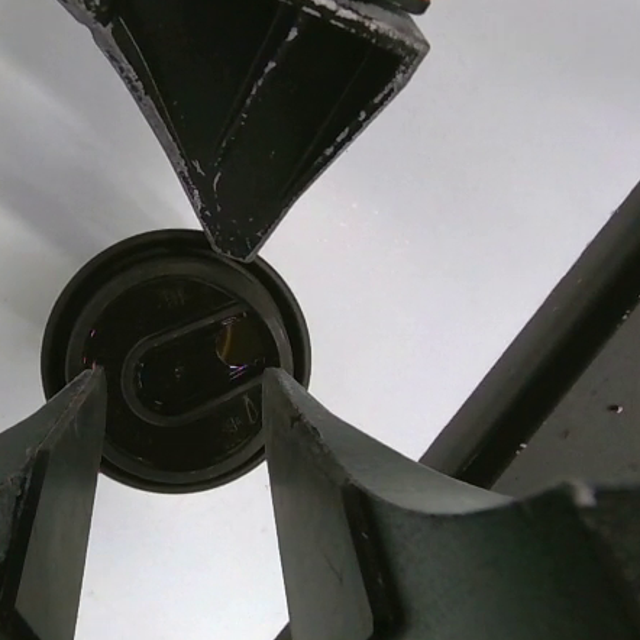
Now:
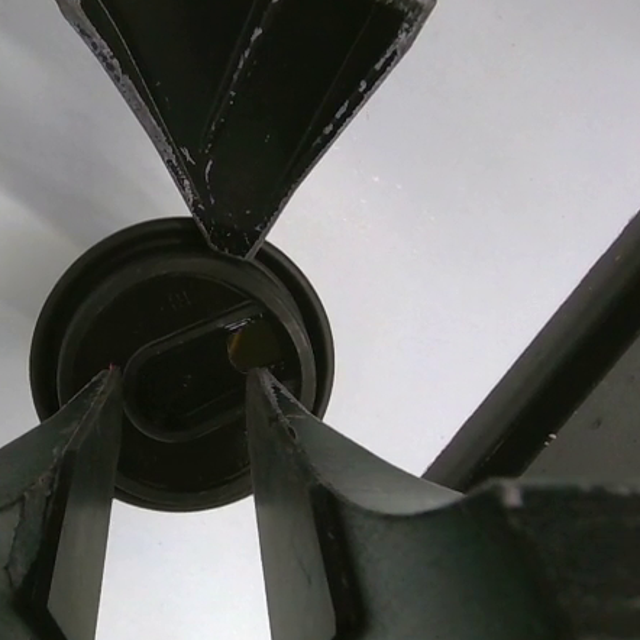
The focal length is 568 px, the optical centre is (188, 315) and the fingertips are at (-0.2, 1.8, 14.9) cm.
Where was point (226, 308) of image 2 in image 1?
[216, 307]
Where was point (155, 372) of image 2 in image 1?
[151, 363]
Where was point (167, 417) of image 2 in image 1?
[161, 404]
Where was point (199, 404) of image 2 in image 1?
[190, 387]
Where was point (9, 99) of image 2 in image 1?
[23, 130]
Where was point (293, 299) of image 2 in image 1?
[273, 300]
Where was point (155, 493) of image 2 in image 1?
[150, 471]
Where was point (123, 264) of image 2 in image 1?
[125, 266]
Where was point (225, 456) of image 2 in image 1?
[213, 440]
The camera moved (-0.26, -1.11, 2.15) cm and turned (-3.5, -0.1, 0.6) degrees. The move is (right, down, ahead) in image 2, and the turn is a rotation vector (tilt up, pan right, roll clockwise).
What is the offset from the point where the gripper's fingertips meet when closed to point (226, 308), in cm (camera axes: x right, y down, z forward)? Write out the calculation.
In image 1: (216, 307)
Lens distortion: small
With the camera's turn undone = (216, 307) rotated by (3.5, 0.1, -0.6) degrees = (217, 272)
Shift in y = 272 − 308 = -36 px
Pixels from centre = 272 − 315 = -43 px
Depth = (focal length × move down − pixels from centre × move ahead) / shift = (568 × (-1.11) − (-43) × 2.15) / (-36) = (-630.48 − (-92.45)) / (-36) = -538.03 / (-36) = 14.9 cm
Right of the camera = (x − centre x) × depth / focal length = (226 − 188) × 14.9 / 568 = 1.0 cm
Down from the camera = (y − centre y) × depth / focal length = (308 − 315) × 14.9 / 568 = -0.2 cm
From the fingertips = (right, down, depth) − fingertips = (1.0, -0.2, 14.9) − (-0.2, 1.8, 14.9) = (1.2, -2.0, 0.0) cm
Between the fingers? maybe
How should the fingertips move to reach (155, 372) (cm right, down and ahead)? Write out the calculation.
In image 1: (151, 363)
Lens distortion: small
With the camera's turn undone = (151, 363) rotated by (3.5, 0.1, -0.6) degrees = (152, 329)
Shift in y = 329 − 372 = -43 px
Pixels from centre = 329 − 315 = 14 px
Depth = (focal length × move down − pixels from centre × move ahead) / shift = (568 × (-1.11) − 14 × 2.15) / (-43) = (-630.48 − 30.1) / (-43) = -660.58 / (-43) = 15.4 cm
Right of the camera = (x − centre x) × depth / focal length = (155 − 188) × 15.4 / 568 = -0.9 cm
Down from the camera = (y − centre y) × depth / focal length = (372 − 315) × 15.4 / 568 = 1.5 cm
From the fingertips = (right, down, depth) − fingertips = (-0.9, 1.5, 15.4) − (-0.2, 1.8, 14.9) = (-0.7, -0.3, 0.5) cm
Between the fingers? yes
